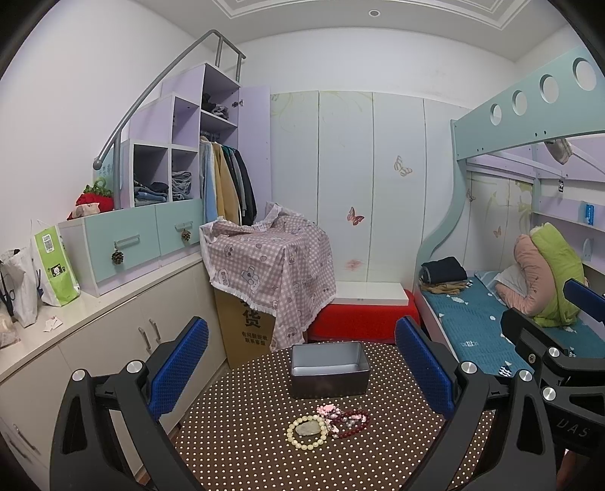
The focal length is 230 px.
<question>Figure out whether the point at [169, 137] or the point at [225, 327] is nearer the camera. Format: JSON</question>
<answer>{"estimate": "point at [169, 137]"}</answer>
<question>the point at [456, 124] vs the point at [216, 386], which is further away
Format: JSON</question>
<answer>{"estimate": "point at [456, 124]"}</answer>
<question>what depth is the point at [424, 179] at
Answer in m. Round it. Format: JSON</question>
<answer>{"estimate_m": 1.5}</answer>
<question>How far does the camera sit from the point at [229, 79], in m? Round it. Format: JSON</question>
<answer>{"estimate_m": 1.3}</answer>
<question>What's the distance from my viewpoint to the point at [218, 304], in m? Round it. Format: JSON</question>
<answer>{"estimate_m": 1.2}</answer>
<question>Compute the norm of the vector from the point at [424, 179] to the point at [229, 79]. Answer in m. Round it. Format: JSON</question>
<answer>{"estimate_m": 1.6}</answer>
